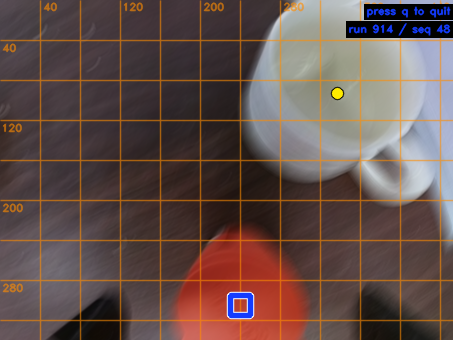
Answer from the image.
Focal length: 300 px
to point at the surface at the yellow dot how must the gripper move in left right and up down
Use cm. right: 7.8 centimetres / up: 4.0 centimetres
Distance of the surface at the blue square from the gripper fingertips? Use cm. 1.2 centimetres
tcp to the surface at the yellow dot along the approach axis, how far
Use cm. 16.1 centimetres
